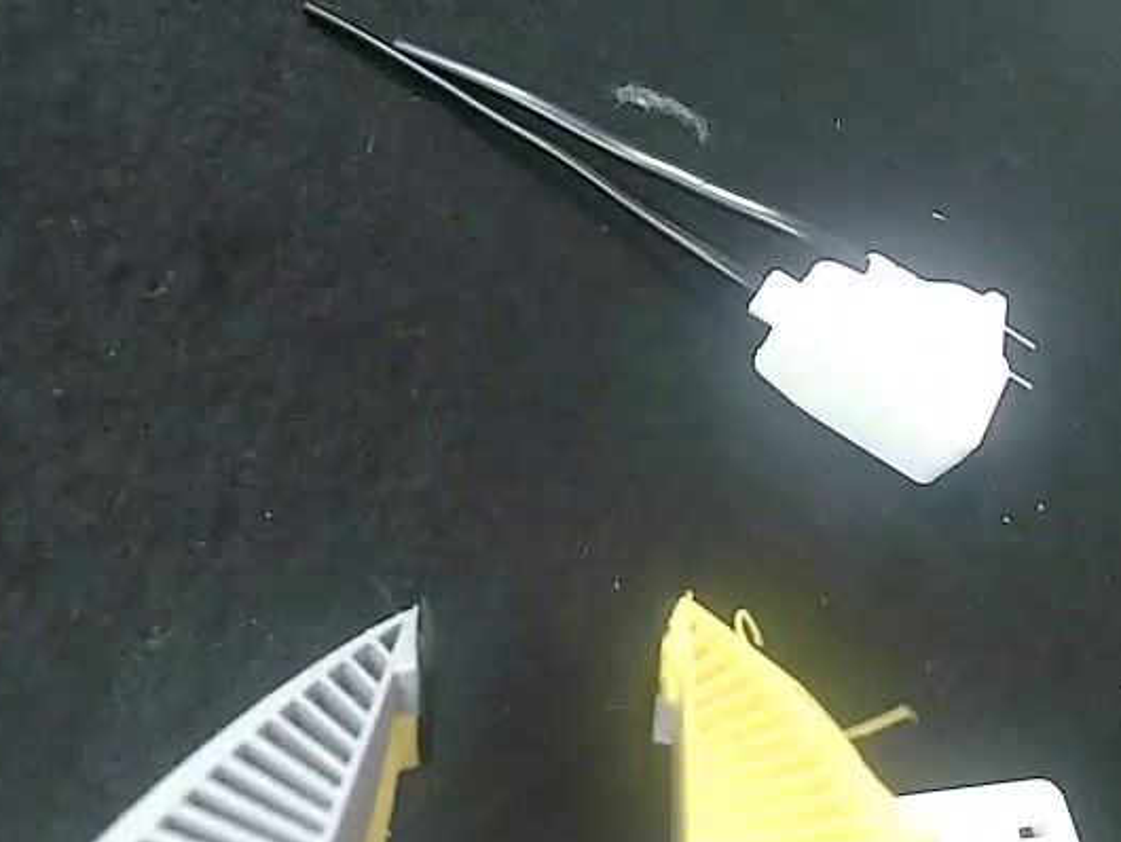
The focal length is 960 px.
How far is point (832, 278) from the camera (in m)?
0.212
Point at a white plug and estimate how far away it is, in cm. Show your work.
Position in the image: (889, 354)
Endpoints: (773, 270), (993, 409)
Apparent size = √((993 − 773)² + (409 − 270)²) = 260 px
Real size ≈ 5.4 cm
Depth = focal length × real size ÷ apparent size = 960 × 5.4 ÷ 260 = 19.9 cm
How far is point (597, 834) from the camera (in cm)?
16.8
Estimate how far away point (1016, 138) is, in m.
0.270
